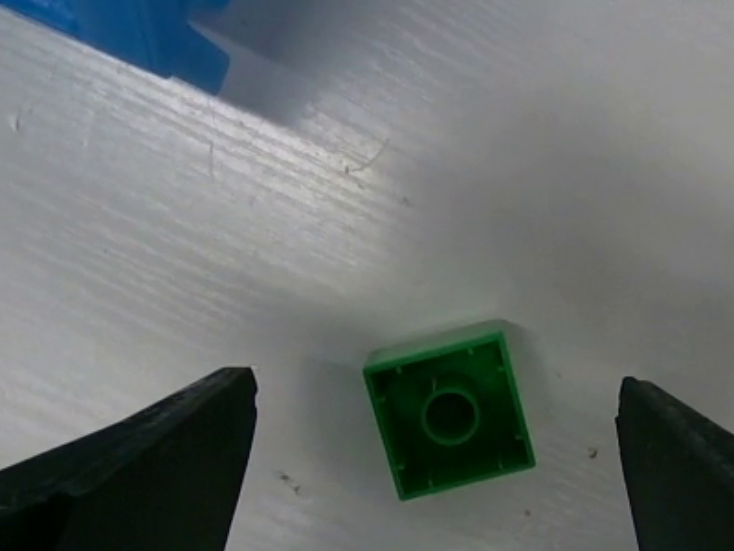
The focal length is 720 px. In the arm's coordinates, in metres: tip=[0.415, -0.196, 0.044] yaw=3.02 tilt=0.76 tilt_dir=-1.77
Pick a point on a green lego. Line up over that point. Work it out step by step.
Green lego: at (446, 404)
Going straight down, the gripper lands at: (429, 380)
Error right in the picture ~ 0.004 m
Error up in the picture ~ -0.006 m
Picture right, in the arm's axes = (cos(yaw), sin(yaw)) = (cos(3.02), sin(3.02)) = (-0.993, 0.121)
Picture up, in the arm's axes = (-sin(yaw), cos(yaw)) = (-0.121, -0.993)
Move = error right * picture right + error up * picture up = 0.004 * (-0.993, 0.121) + (-0.006) * (-0.121, -0.993) = (-0.003, 0.006) m
Goal = tip + move = (0.415, -0.196) + (-0.003, 0.006) = (0.412, -0.190) m
Length of the move = sqrt((-0.003)**2 + 0.006**2) = 0.007 m
Lined up before moving (within 0.02 m)? 0.007 < 0.02, so yes
